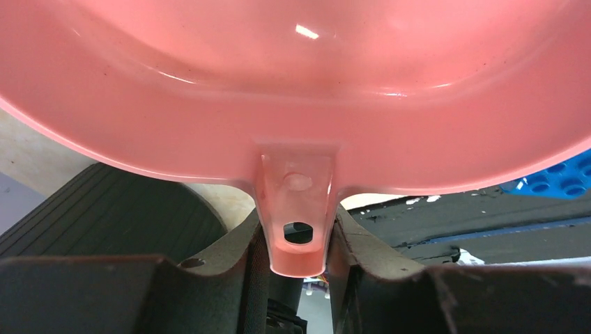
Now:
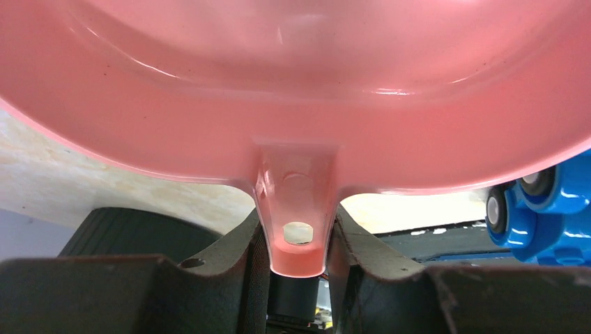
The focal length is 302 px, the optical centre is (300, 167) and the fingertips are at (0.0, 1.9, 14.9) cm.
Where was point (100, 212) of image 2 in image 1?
[90, 171]
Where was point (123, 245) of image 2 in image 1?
[104, 207]
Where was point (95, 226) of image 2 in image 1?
[77, 186]
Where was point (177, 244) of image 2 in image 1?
[166, 209]
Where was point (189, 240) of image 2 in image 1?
[180, 205]
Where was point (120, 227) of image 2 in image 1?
[106, 188]
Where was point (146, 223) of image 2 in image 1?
[137, 183]
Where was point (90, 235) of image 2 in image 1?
[67, 196]
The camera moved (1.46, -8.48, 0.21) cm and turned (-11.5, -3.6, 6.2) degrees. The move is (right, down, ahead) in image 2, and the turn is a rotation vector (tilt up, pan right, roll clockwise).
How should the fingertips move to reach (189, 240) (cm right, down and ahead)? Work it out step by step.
In image 1: (180, 205)
Lens distortion: small
Without the rotation = (180, 205) rotated by (11.5, 3.6, -6.2) degrees = (204, 155)
Disparity in y = 155 - 240 = -85 px
Pixels from centre = 155 - 167 = -12 px
Depth = (focal length × move down - pixels from centre × move ahead) / disparity = (302 × (-8.48) - (-12) × 0.21) / (-85) = (-2560.96 - (-2.52)) / (-85) = -2558.44 / (-85) = 30.1 cm
Right of the camera ≈ -11.2 cm
Down from the camera ≈ 7.4 cm
From the fingertips = (right, down, depth) - fingertips = (-11.2, 7.4, 30.1) - (0.0, 1.9, 14.9) = (-11.2, 5.5, 15.2) cm
Between the fingers? no
